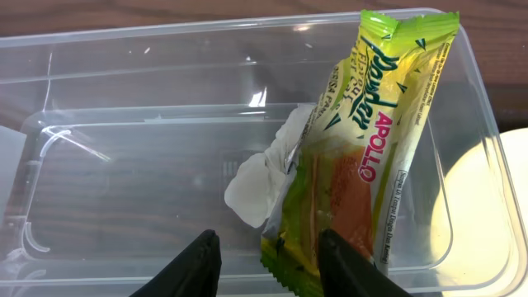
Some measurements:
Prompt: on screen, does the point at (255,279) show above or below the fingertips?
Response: below

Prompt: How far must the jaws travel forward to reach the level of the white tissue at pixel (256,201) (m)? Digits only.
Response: 0.098

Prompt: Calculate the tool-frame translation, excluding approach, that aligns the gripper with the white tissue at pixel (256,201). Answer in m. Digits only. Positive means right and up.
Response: [-0.007, -0.056]

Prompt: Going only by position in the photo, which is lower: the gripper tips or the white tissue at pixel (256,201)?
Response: the gripper tips

